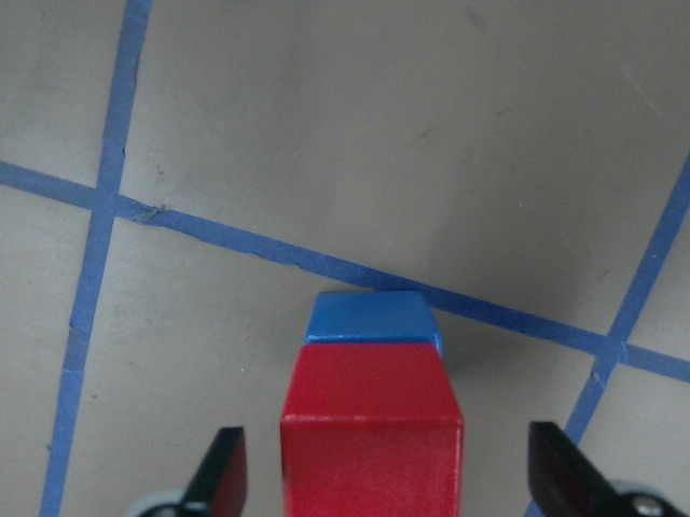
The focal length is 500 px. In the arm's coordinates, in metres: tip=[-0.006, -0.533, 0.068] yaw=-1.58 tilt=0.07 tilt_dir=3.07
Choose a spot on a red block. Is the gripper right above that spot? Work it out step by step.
Red block: at (372, 432)
Going straight down, the gripper lands at: (384, 440)
Error right in the picture ≈ -0.004 m
Error up in the picture ≈ 0.016 m
Picture right, in the arm's axes = (cos(yaw), sin(yaw)) = (cos(-1.58), sin(-1.58)) = (-0.009, -1.000)
Picture up, in the arm's axes = (-sin(yaw), cos(yaw)) = (1.000, -0.009)
Move = error right × picture right + error up × picture up = -0.004 × (-0.009, -1.000) + 0.016 × (1.000, -0.009) = (0.016, 0.004) m
Target = tip + move = (-0.006, -0.533) + (0.016, 0.004) = (0.010, -0.529) m
Distance to move = √(0.016² + 0.004²) = 0.016 m
Lined up (within 0.02 m)? 0.016 < 0.02, so yes
